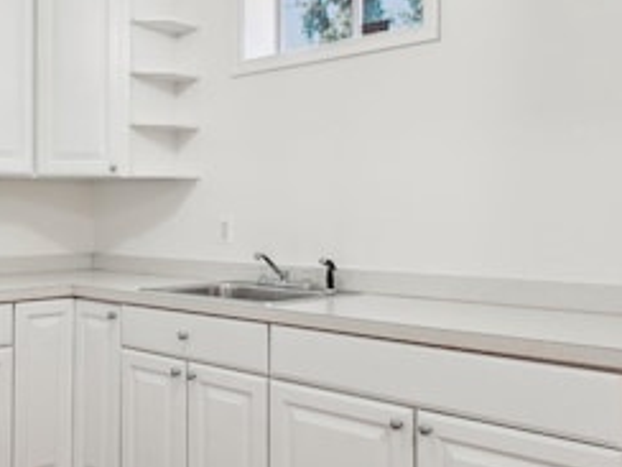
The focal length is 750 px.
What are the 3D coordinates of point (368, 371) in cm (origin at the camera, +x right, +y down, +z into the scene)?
(13, 37, 211)

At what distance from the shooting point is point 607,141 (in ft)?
7.88

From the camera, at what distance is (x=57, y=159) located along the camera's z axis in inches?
120

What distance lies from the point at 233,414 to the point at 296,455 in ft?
0.84

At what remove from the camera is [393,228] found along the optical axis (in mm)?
2789

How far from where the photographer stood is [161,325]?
257 centimetres

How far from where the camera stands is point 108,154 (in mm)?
3078

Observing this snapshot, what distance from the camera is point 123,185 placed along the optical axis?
3544 mm

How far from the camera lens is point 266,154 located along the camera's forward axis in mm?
3106

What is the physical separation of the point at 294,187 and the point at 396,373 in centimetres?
114

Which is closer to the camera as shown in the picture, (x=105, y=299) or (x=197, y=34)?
(x=105, y=299)

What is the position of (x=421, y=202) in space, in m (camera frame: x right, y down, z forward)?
(0.34, -0.10, 2.73)

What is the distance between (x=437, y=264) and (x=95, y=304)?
124 cm

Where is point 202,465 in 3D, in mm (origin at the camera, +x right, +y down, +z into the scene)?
(-367, 771, 2462)

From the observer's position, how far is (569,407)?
1.84 metres

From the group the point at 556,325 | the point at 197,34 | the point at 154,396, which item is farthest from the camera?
the point at 197,34

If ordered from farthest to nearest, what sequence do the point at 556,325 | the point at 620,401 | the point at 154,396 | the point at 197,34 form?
the point at 197,34, the point at 154,396, the point at 556,325, the point at 620,401

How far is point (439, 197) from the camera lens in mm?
2692

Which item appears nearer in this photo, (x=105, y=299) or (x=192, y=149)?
(x=105, y=299)

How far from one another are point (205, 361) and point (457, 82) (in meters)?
1.23

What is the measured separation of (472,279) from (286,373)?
28.3 inches

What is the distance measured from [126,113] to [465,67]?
52.5 inches

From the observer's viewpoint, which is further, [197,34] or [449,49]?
[197,34]
